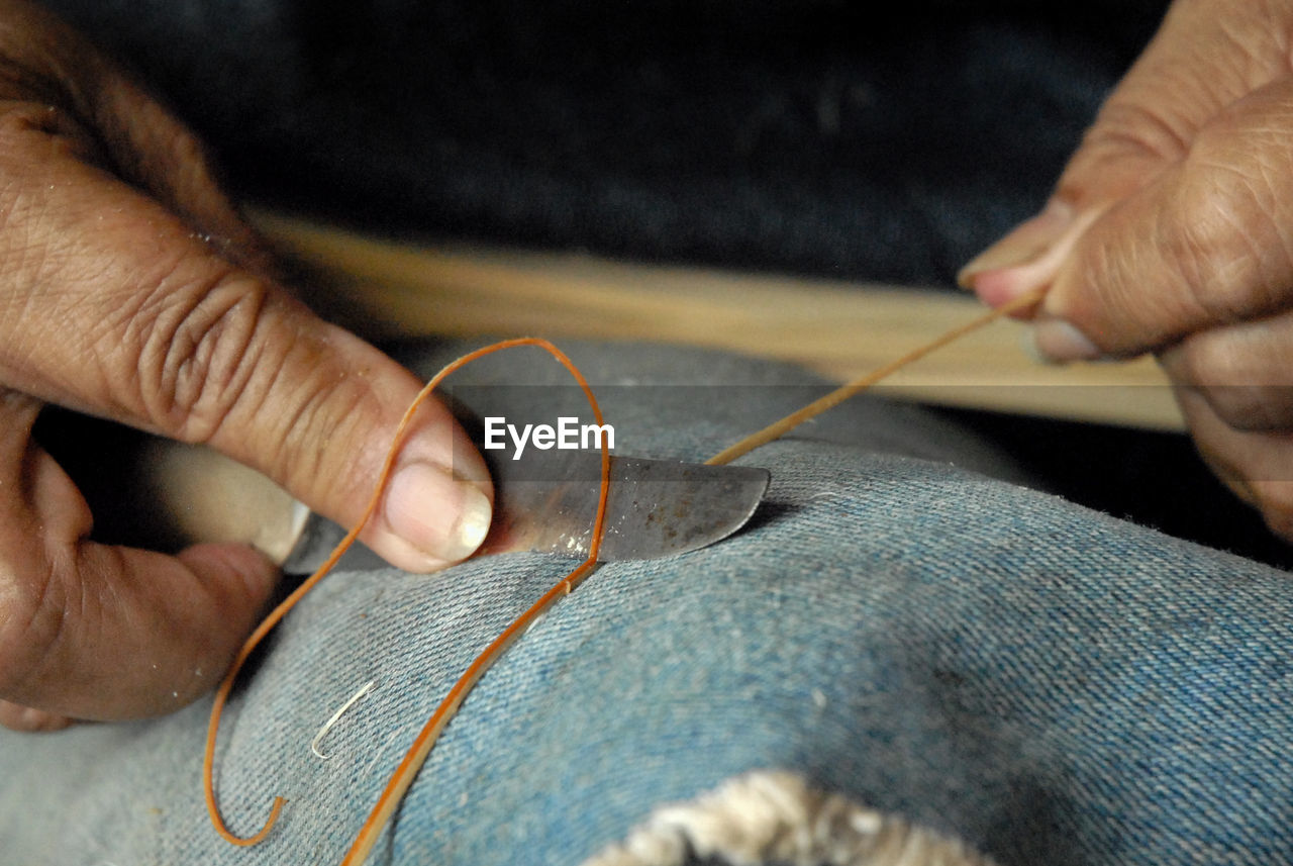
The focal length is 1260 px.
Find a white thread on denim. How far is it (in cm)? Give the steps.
Position in the image: (336, 717)
Edges: (312, 751), (369, 680)
Size in pixels = √((369 - 312)² + (751 - 680)²) = 91 px
Physical size ≈ 1.0 cm
Distance = focal length · physical size / size in pixels = 1260 · 1.0 / 91 = 13.8 cm
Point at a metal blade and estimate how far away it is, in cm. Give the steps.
Position in the image: (571, 509)
Edges: (295, 548), (765, 490)
Size in pixels = √((765 - 295)² + (548 - 490)²) = 474 px
Physical size ≈ 5.5 cm
Distance = focal length · physical size / size in pixels = 1260 · 5.5 / 474 = 14.6 cm
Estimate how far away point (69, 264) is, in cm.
14.4
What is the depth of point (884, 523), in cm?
13.5
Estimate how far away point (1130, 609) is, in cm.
12.7
